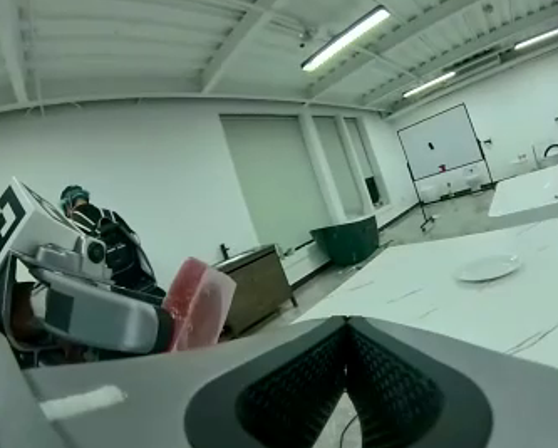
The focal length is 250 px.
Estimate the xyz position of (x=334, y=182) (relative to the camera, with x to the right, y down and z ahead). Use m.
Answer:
(0.973, -0.750, 4.417)

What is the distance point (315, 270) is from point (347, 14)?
11.397ft

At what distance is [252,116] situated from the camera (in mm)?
3745

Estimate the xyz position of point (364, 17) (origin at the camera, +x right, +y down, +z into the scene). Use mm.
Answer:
(724, -2014, 1889)

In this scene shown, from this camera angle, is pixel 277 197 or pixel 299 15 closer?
pixel 299 15

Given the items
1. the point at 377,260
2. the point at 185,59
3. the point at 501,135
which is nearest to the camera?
the point at 377,260

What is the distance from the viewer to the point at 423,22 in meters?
2.269

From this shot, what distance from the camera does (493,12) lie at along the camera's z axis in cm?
207.1

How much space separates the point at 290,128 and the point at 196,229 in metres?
2.364

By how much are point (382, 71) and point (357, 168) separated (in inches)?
73.93

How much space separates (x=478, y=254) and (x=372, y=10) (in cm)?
247.1

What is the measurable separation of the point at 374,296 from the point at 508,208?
148.3cm

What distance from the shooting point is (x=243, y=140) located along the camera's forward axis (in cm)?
360.5

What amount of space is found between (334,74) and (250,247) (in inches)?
114.47

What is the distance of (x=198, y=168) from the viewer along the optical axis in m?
3.075

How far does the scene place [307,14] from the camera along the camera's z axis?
7.006 ft

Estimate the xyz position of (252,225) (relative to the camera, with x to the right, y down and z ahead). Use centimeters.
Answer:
(-34.6, 2.3, 335.1)

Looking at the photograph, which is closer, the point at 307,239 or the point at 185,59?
the point at 185,59

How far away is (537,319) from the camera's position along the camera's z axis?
0.279 meters

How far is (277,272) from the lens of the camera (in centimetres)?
286.5

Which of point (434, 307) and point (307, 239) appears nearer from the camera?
point (434, 307)

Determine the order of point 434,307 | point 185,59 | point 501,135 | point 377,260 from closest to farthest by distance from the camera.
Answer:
point 434,307 → point 377,260 → point 185,59 → point 501,135

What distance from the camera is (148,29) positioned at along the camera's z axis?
188.7cm
